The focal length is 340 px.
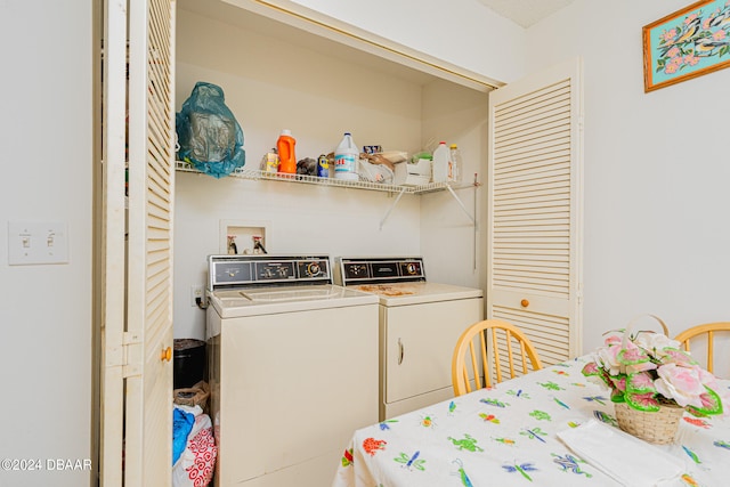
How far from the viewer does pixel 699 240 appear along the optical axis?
1466 mm

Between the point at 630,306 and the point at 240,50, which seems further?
the point at 240,50

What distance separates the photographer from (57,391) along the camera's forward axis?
3.46 feet

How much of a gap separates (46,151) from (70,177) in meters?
0.09

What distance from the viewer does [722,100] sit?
141cm

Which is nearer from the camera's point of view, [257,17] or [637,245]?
[637,245]

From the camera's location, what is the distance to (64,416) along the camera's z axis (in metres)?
1.07

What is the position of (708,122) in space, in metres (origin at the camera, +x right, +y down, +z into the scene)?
(1.44, -0.51, 1.45)

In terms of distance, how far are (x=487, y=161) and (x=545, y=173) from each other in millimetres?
559

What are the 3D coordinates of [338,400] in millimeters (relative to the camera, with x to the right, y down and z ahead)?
(-130, 764, 1672)

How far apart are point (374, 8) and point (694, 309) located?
6.34 feet

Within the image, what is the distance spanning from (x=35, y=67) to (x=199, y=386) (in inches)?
60.5

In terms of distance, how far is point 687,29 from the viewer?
1487 millimetres

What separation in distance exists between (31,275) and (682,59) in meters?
2.60

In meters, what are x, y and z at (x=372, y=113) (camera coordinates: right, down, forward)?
(0.06, -1.03, 2.73)

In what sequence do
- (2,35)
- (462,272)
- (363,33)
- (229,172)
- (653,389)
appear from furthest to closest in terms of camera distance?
(462,272) > (229,172) > (363,33) > (2,35) > (653,389)

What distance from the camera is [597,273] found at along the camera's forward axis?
181 centimetres

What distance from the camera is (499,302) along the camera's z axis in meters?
2.07

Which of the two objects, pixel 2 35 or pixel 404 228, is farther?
pixel 404 228

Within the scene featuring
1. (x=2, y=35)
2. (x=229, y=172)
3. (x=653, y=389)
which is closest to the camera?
(x=653, y=389)

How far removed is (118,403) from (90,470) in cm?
57

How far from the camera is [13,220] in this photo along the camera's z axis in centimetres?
100

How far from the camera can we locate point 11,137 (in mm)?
993
